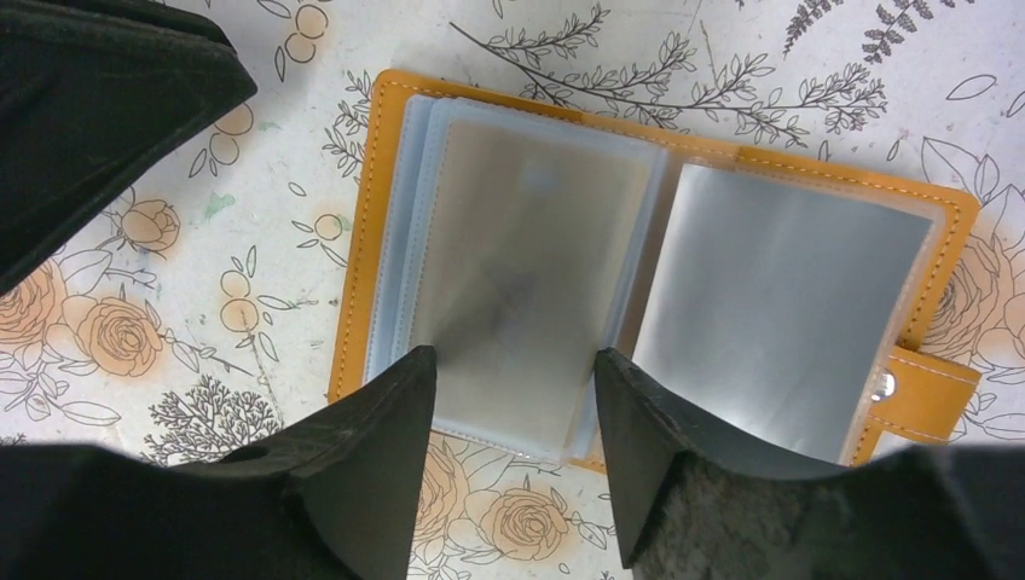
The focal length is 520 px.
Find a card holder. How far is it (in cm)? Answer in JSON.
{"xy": [724, 212], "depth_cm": 13.6}
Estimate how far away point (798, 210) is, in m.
0.13
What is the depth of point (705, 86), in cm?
14.5
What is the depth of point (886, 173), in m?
0.14
